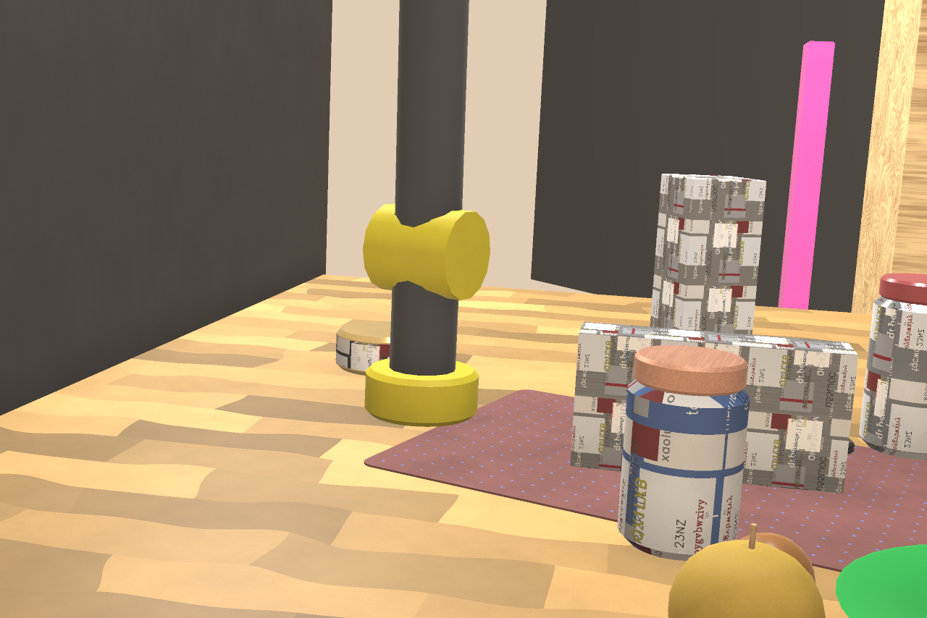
depth of the jar at x=683, y=450
Reply in plain English.
=> It's roughly 56.1 centimetres from the lens.
Tell me the distance between the camera and the spot at x=463, y=327. Reply in plain English.
=> That's 119.8 centimetres.
Estimate the extra distance from the camera to the spot at x=778, y=32 compared with the box at x=707, y=252. Reply in plain English.
=> Depth difference is 396.0 centimetres.
